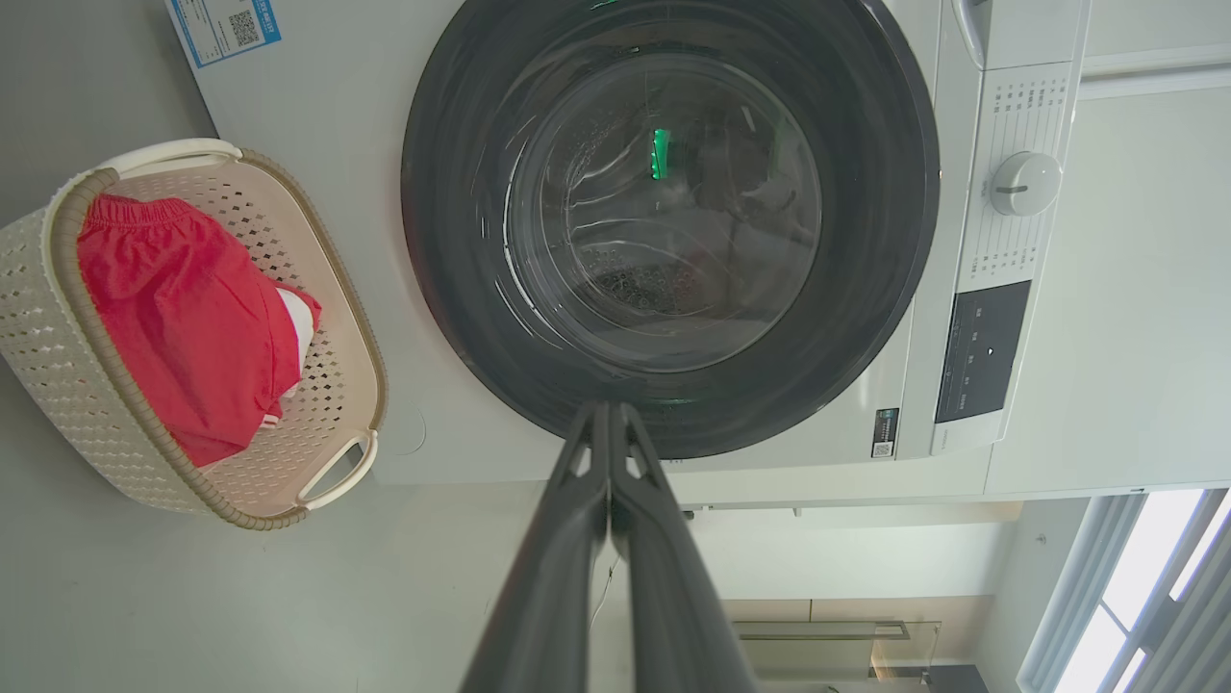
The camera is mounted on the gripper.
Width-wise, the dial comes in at 2.0 in.
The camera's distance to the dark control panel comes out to 17.3 in.
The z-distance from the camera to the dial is 14.2 in.
